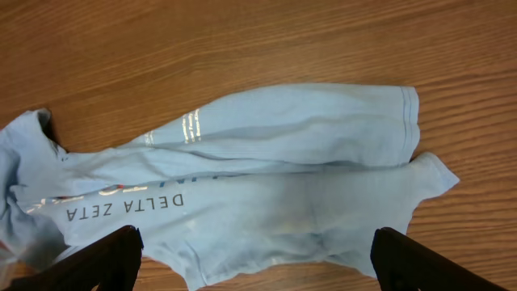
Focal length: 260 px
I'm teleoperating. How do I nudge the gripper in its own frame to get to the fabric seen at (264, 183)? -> Right: 0.9 cm, down: 10.4 cm, forward: 20.0 cm
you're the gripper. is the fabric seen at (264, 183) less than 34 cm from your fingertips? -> Yes
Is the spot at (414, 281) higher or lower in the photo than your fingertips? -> Lower
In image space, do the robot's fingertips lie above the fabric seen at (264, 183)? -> No
